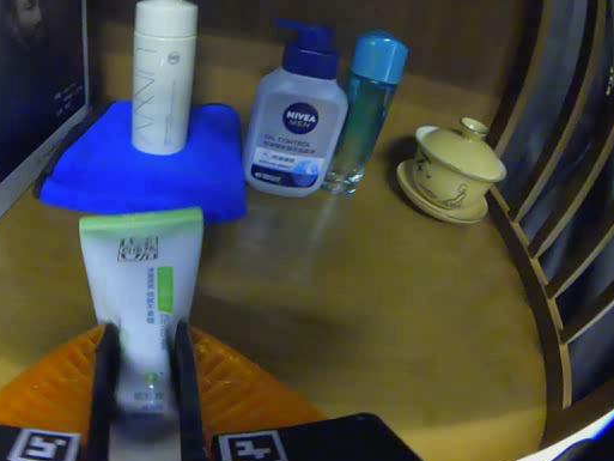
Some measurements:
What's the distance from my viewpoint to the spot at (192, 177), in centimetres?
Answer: 24.0 cm.
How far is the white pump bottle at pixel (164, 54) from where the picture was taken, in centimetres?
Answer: 21.2 cm.
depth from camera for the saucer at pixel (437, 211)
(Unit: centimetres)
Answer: 30.0 cm.
